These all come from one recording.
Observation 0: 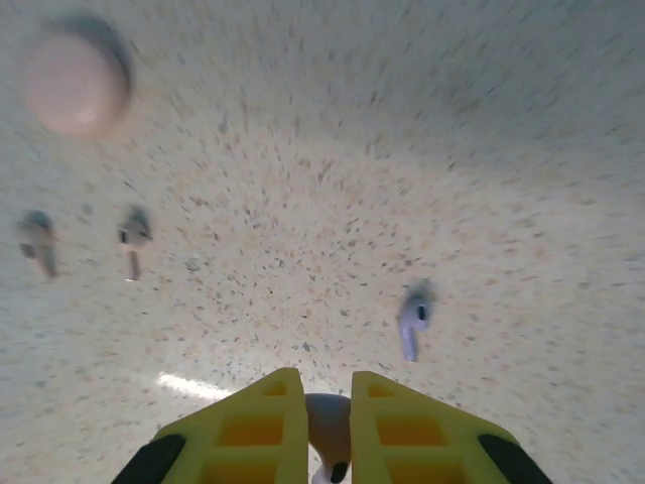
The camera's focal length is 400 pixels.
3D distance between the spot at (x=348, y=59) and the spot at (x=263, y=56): 4.1 cm.
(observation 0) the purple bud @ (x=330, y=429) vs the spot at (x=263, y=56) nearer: The purple bud @ (x=330, y=429).
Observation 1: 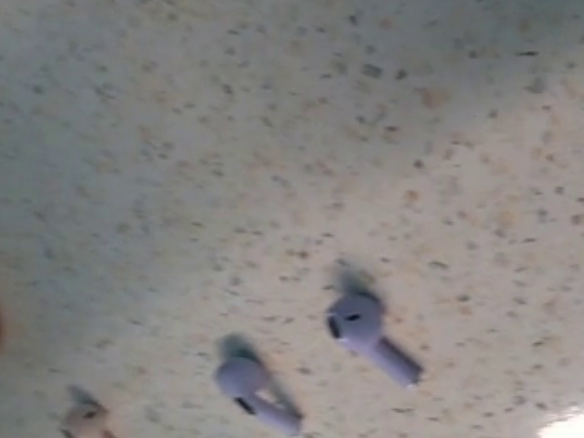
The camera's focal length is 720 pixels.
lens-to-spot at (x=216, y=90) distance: 20.1 cm.
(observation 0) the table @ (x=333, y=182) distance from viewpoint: 19.3 cm.
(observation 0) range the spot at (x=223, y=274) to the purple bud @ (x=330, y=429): 13.3 cm.
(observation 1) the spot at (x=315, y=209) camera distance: 19.8 cm.
